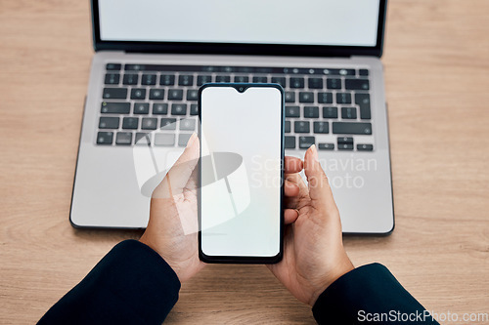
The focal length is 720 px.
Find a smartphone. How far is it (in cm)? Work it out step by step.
Location: (241, 173)
Opposite edges: (241, 83), (241, 263)
Apparent span = 263 − 83 = 180 px
Physical span ≈ 16.3 cm
Distance from the camera = focal length × physical span / apparent span = 720 × 16.3 / 180 = 65.2 cm
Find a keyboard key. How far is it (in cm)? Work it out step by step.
Location: (351, 128)
Opposite edges: (333, 128), (371, 129)
Apparent span = √((371 − 333)² + (129 − 128)²) = 38 px
Physical span ≈ 3.8 cm
Distance from the camera = focal length × physical span / apparent span = 720 × 3.8 / 38 = 72.0 cm
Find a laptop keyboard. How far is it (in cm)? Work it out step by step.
Location: (176, 104)
Opposite edges: (102, 101), (370, 106)
Apparent span = √((370 − 102)² + (106 − 101)²) = 268 px
Physical span ≈ 26.9 cm
Distance from the camera = focal length × physical span / apparent span = 720 × 26.9 / 268 = 72.3 cm
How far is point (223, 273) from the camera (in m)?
0.669
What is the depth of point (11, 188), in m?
0.701
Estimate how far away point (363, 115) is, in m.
0.716
